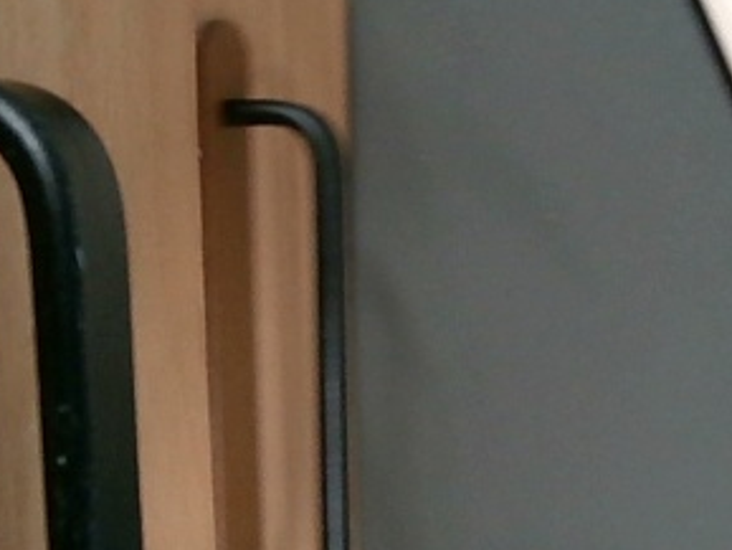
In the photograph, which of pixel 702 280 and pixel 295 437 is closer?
pixel 295 437

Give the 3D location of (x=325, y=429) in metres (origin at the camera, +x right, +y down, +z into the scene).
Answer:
(-0.011, 0.043, 0.275)

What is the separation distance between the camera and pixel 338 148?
0.267 meters

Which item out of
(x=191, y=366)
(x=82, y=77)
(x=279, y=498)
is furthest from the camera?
(x=279, y=498)

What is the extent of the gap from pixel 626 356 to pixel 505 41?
13.2 cm

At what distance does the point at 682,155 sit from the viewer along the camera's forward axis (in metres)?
0.361

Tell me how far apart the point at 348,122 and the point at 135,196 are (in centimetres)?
19.3

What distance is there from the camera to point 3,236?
0.164 metres

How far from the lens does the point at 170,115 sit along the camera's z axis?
22.6 centimetres

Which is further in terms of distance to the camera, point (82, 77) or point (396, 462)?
point (396, 462)

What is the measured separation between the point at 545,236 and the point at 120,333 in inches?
10.76

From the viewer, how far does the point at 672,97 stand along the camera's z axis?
0.359 m

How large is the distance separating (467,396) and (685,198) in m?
0.118

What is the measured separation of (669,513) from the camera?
382mm

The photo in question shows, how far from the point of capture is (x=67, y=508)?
12.2 centimetres

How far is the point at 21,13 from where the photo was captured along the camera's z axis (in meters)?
0.173

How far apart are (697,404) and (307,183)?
0.578 feet

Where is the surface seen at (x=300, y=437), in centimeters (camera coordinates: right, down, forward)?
(-2.1, 5.3, 32.2)

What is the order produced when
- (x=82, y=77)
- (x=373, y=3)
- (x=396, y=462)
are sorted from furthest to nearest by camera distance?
1. (x=396, y=462)
2. (x=373, y=3)
3. (x=82, y=77)

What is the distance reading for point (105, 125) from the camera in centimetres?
20.1

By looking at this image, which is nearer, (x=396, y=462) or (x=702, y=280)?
(x=702, y=280)

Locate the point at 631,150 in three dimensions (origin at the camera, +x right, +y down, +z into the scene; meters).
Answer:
(0.102, -0.048, 0.366)

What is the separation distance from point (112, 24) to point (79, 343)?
10.2cm
